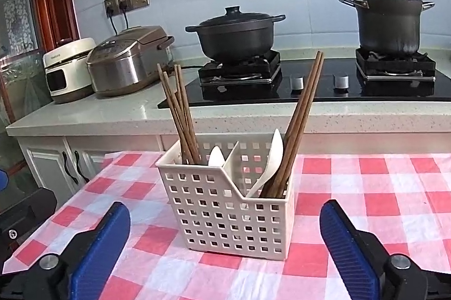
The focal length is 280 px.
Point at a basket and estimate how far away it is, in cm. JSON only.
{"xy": [214, 217], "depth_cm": 32.1}
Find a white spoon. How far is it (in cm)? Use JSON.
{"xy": [277, 146], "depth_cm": 30.2}
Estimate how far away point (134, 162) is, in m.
0.65
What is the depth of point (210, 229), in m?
0.33
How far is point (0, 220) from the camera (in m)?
0.11
